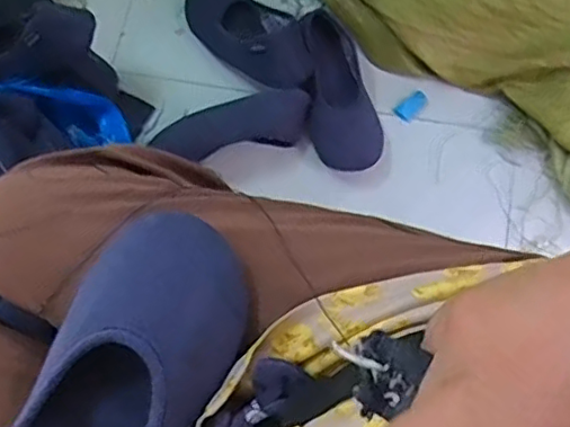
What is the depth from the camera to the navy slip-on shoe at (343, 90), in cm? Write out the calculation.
Edge pixels: (305, 14), (360, 171)
Actual size across the line of sight ≈ 23.2 cm
Apparent size = √((360 - 305)² + (171 - 14)²) = 166 px
Focal length ≈ 660 px
Distance = focal length × actual size / apparent size = 660 × 23.2 / 166 = 92.2 cm
